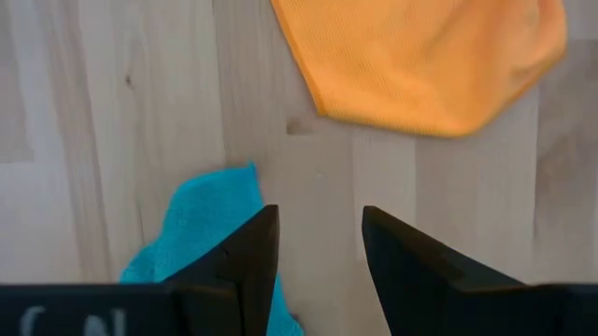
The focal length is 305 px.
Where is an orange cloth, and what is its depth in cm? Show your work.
Pixel: (421, 56)
Edge pixels: (299, 68), (547, 68)
Span in the image = 547 - 299 = 248 px
Actual span ≈ 18.0 cm
Distance = focal length × actual span / span in the image = 305 × 18.0 / 248 = 22.1 cm
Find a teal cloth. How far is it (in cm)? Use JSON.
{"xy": [202, 228], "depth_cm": 21.2}
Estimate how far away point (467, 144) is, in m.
0.224
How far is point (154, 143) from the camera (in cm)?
22.0
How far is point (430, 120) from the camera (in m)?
0.219
